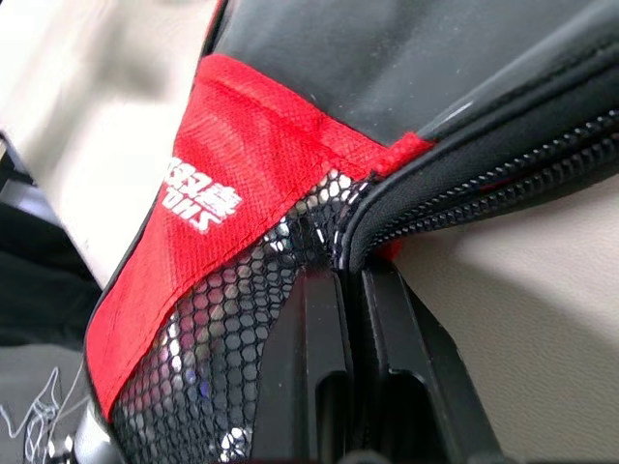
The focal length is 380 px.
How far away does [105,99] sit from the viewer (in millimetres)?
237

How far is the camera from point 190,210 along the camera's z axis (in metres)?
0.105

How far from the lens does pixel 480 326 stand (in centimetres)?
8.9

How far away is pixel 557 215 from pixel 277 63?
8.9 cm

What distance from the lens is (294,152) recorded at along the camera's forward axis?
10.0 centimetres

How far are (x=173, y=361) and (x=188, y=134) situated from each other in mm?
63

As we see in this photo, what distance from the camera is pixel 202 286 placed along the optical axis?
103mm

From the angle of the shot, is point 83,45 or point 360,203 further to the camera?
point 83,45

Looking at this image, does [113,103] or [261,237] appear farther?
[113,103]

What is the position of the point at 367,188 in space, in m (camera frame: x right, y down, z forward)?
(0.014, -0.010, 0.085)

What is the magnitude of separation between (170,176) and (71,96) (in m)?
0.219

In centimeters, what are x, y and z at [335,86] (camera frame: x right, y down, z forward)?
(0.9, -4.2, 11.0)

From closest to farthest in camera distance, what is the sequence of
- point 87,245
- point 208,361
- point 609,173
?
point 609,173
point 208,361
point 87,245

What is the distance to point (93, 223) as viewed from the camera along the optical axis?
0.692ft

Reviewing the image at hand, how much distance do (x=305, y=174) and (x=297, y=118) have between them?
0.055ft

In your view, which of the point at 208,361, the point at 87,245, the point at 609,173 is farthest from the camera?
the point at 87,245

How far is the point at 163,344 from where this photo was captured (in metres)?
0.105

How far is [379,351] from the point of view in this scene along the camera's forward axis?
64mm

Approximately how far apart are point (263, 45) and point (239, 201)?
0.185 ft

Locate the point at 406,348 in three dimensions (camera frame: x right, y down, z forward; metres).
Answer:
(0.017, 0.020, 0.064)

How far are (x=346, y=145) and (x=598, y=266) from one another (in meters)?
0.061

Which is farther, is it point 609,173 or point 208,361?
point 208,361

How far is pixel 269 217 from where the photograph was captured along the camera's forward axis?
3.96 inches
